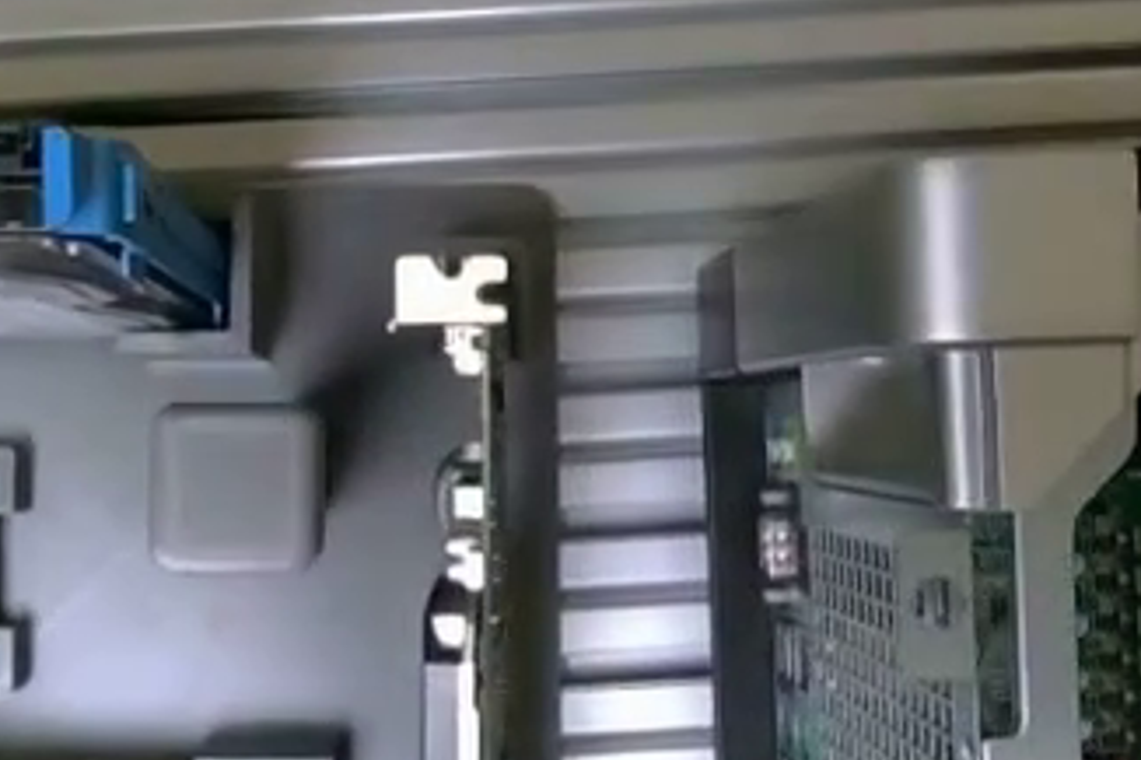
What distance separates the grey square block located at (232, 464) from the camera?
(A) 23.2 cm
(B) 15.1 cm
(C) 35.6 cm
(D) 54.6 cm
(A)
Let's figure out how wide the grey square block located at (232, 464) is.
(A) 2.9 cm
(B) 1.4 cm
(A)
